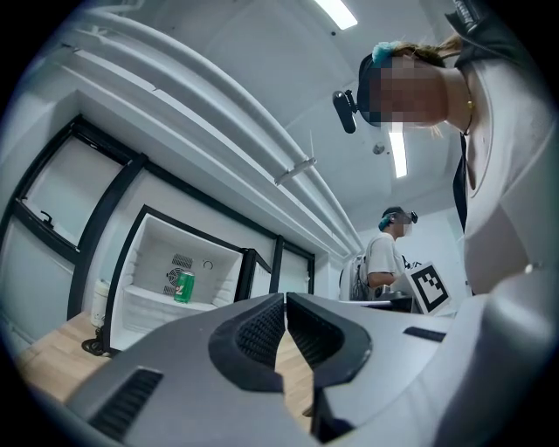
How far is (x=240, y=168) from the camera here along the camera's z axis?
1.128 metres

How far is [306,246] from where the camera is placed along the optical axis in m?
2.025

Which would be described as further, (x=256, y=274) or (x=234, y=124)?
(x=234, y=124)

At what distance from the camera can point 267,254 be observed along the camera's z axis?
5.188ft

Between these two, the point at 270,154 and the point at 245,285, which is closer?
the point at 245,285

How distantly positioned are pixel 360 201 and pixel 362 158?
1.226 m

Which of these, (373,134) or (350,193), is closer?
(373,134)

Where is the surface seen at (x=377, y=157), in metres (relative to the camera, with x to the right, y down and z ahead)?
(1.787, -1.244, 1.943)

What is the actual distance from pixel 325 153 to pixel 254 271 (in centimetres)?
228.8

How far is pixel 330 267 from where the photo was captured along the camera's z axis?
2089 millimetres

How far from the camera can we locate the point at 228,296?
0.457 metres

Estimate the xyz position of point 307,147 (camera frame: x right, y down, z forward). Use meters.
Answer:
(0.456, -1.303, 1.985)

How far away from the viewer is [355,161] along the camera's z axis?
2.112 metres

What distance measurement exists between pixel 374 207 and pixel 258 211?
2.950m

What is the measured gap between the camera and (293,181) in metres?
1.170

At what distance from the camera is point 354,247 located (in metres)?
2.416

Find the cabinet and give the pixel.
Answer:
(155, 260)

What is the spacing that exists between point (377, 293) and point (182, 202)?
4.424 ft
